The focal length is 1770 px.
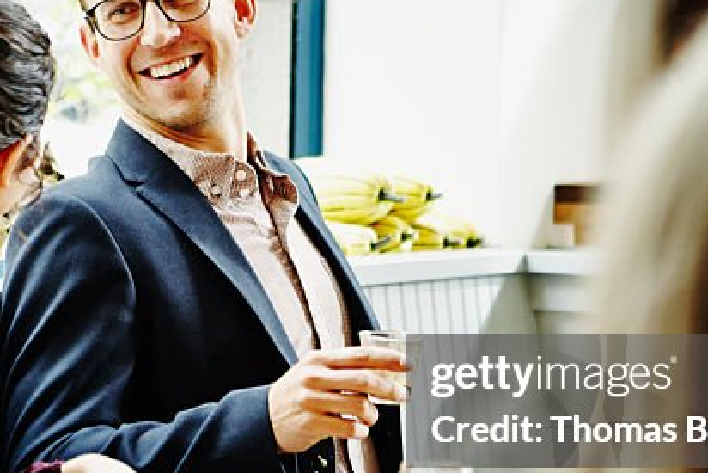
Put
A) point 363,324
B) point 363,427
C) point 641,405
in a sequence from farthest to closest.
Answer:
point 363,324 > point 363,427 > point 641,405

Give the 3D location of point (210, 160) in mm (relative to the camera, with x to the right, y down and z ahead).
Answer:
(-209, -110, 2557)

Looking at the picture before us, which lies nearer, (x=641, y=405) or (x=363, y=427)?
(x=641, y=405)

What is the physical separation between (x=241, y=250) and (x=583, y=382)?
138 centimetres

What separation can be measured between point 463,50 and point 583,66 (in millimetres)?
340

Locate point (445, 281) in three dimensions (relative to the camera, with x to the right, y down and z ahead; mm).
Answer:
(180, 88, 3507)

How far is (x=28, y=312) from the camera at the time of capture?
7.75ft

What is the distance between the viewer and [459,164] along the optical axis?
12.6 ft

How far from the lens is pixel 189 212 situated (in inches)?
96.7

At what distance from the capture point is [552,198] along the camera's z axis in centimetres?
396

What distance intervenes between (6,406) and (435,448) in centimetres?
83

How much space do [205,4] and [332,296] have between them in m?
0.48

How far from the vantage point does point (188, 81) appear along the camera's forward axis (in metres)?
2.58

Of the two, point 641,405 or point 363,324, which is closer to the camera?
point 641,405

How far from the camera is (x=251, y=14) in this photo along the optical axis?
2.78m

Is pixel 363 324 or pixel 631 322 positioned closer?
pixel 631 322

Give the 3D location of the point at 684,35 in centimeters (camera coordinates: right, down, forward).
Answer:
(76, -46, 411)

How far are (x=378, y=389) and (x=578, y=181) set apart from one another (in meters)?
2.02

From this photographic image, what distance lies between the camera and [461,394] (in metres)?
2.25

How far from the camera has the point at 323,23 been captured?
158 inches

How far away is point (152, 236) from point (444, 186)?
5.03ft

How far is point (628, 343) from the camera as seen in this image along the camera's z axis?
0.83 m

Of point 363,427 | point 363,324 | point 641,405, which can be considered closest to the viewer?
point 641,405
